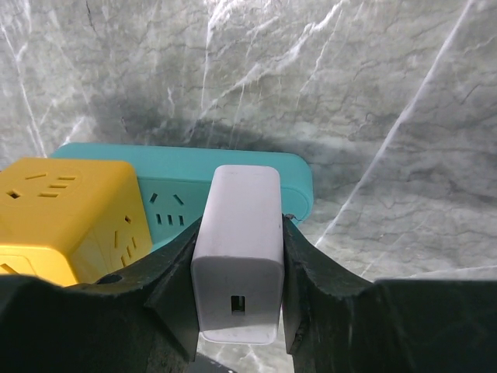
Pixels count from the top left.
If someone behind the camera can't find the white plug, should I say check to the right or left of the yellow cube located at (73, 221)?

right

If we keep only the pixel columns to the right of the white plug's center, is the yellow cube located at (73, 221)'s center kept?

no

